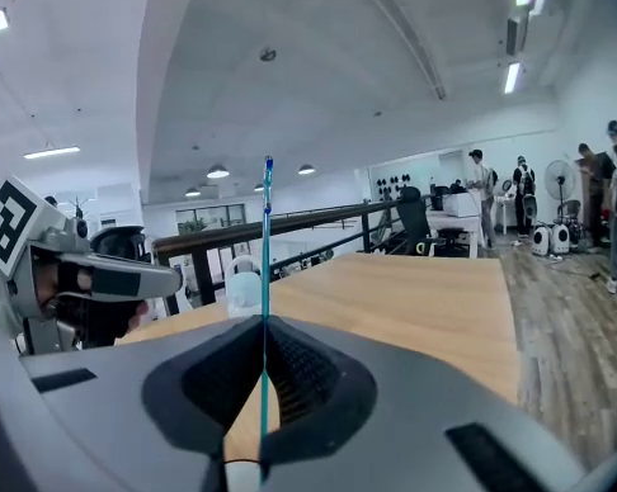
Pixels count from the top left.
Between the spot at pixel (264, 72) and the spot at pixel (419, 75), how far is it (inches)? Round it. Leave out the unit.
123

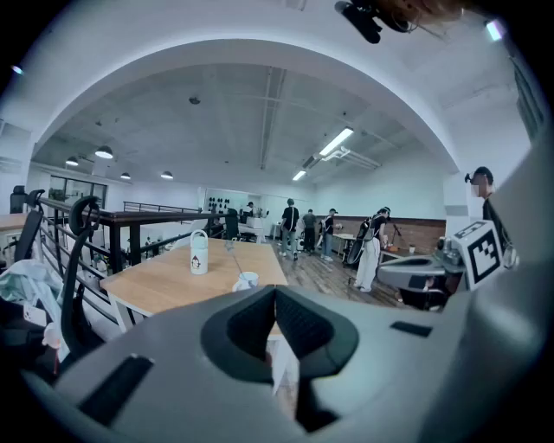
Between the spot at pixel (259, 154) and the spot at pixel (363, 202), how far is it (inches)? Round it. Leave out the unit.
159

